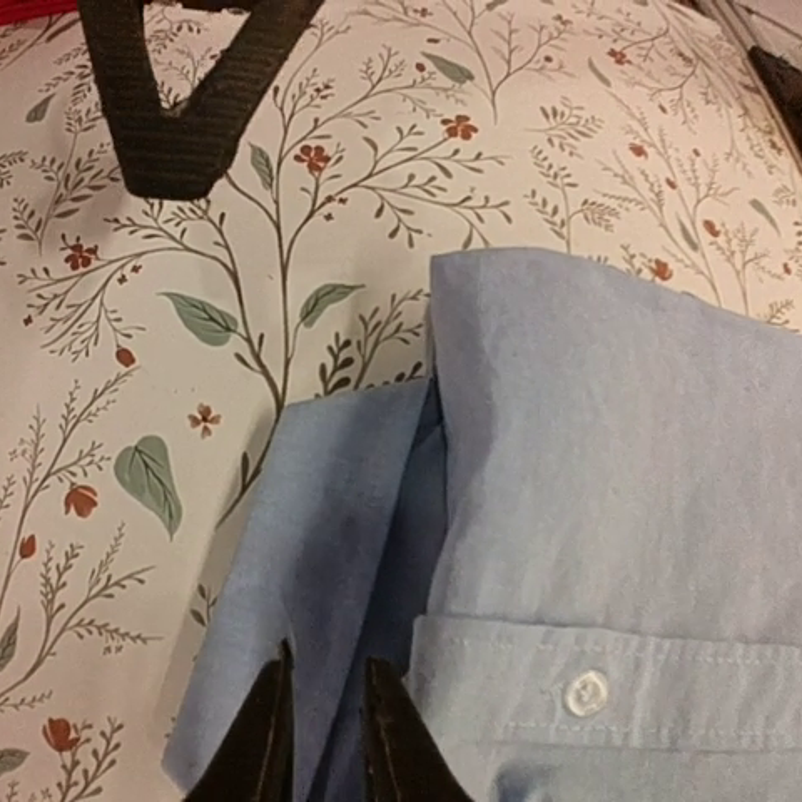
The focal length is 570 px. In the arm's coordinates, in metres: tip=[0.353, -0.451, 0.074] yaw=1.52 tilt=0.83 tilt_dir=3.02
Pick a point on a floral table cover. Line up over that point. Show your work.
Floral table cover: at (50, 363)
Spot straight below the gripper: (311, 653)
Offset right in the image ≈ -0.095 m
Offset up in the image ≈ 0.094 m
Image right, in the arm's axes = (cos(yaw), sin(yaw)) = (cos(1.52), sin(1.52)) = (0.051, 0.999)
Image up, in the arm's axes = (-sin(yaw), cos(yaw)) = (-0.999, 0.051)
Move = offset right × image right + offset up × image up = -0.095 × (0.051, 0.999) + 0.094 × (-0.999, 0.051) = (-0.099, -0.090) m
Goal = tip + move = (0.353, -0.451) + (-0.099, -0.090) = (0.254, -0.541) m
Distance to move = √((-0.099)² + (-0.090)²) = 0.134 m
Already lined up (within 0.02 m)? 0.134 ≥ 0.02, so no
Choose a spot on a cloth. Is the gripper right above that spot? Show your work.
Cloth: at (644, 597)
Spot straight below the gripper: (311, 653)
Offset right in the image ≈ 0.086 m
Offset up in the image ≈ 0.010 m
Image right, in the arm's axes = (cos(yaw), sin(yaw)) = (cos(1.52), sin(1.52)) = (0.051, 0.999)
Image up, in the arm's axes = (-sin(yaw), cos(yaw)) = (-0.999, 0.051)
Move = offset right × image right + offset up × image up = 0.086 × (0.051, 0.999) + 0.010 × (-0.999, 0.051) = (-0.006, 0.086) m
Goal = tip + move = (0.353, -0.451) + (-0.006, 0.086) = (0.347, -0.365) m
Distance to move = √((-0.006)² + 0.086²) = 0.086 m
Lined up (within 0.02 m)? 0.086 ≥ 0.02, so no
